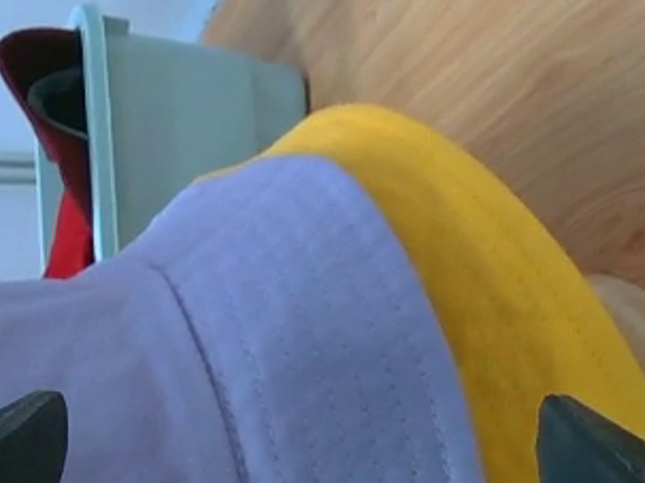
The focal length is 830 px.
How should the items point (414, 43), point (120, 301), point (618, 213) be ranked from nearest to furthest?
point (120, 301) → point (618, 213) → point (414, 43)

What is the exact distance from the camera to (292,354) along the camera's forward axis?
0.610 ft

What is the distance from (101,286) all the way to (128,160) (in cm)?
25.9

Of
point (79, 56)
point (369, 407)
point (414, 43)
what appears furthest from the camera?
point (79, 56)

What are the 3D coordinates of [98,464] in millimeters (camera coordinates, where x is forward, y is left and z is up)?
(170, 47, -47)

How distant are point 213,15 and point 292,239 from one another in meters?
0.55

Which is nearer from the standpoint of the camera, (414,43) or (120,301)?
(120,301)

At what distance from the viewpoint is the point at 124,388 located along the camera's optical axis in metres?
0.18

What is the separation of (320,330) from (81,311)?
60 mm

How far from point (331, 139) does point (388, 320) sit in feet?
0.24

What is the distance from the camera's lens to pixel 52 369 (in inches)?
7.28

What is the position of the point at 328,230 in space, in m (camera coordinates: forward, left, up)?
(0.201, -0.002, 0.002)

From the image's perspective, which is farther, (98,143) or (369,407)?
(98,143)

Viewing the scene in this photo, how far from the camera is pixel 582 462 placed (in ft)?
0.40

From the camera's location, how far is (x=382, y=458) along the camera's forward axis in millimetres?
173

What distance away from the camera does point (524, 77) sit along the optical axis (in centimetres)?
36.0

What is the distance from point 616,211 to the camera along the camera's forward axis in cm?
31.1

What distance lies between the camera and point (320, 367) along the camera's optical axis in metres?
0.18

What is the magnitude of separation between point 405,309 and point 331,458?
3.6 cm

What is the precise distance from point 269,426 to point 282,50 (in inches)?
17.59

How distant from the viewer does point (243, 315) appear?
0.641ft

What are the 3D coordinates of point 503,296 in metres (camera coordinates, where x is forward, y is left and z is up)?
(0.192, -0.042, -0.013)
